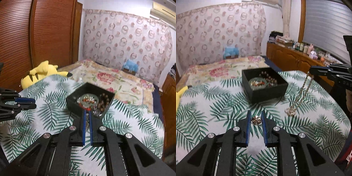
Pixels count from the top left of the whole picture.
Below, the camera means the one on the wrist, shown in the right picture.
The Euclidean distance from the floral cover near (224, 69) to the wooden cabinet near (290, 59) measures 123.5 cm.
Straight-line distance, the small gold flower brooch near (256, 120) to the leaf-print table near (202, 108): 20.1 cm.
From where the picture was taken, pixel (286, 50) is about 157.9 cm away.
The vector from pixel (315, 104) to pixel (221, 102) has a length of 35.0 cm.
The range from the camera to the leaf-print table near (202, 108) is 20.6 cm.
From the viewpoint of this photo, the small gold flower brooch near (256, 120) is 12.3 cm away.
